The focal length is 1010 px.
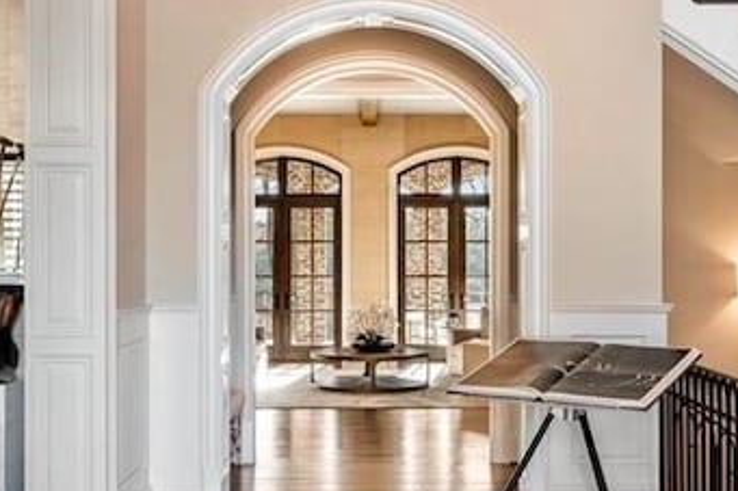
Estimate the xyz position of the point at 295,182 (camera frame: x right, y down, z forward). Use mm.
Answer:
(-1014, -865, 13974)

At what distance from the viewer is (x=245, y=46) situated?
5.43m

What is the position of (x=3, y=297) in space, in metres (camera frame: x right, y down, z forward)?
(-1.85, 0.26, 5.14)

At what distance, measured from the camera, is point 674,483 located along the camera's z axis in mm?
5216

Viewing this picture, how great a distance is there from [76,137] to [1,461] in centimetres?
168

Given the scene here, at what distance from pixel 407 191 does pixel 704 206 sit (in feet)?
21.5

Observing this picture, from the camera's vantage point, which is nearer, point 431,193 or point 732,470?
point 732,470

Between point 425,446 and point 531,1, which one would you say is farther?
point 425,446

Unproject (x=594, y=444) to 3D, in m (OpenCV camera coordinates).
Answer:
(1.12, 0.99, 5.02)

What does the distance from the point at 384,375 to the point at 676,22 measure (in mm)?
6846

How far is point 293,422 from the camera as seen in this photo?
28.5 feet

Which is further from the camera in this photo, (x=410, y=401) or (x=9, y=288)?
(x=410, y=401)

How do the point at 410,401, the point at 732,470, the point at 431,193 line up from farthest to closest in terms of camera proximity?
the point at 431,193 > the point at 410,401 > the point at 732,470

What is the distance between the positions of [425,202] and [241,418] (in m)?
7.34

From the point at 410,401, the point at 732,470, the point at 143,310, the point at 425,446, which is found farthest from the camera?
the point at 410,401

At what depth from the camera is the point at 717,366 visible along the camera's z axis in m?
7.69

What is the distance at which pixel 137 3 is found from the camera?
17.1 feet

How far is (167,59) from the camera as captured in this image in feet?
17.8

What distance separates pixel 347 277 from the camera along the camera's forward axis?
13.8 meters

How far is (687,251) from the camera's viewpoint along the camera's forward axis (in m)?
7.63

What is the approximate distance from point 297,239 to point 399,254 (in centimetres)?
142

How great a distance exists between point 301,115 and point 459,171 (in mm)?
2285

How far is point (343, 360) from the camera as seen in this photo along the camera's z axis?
10840 millimetres
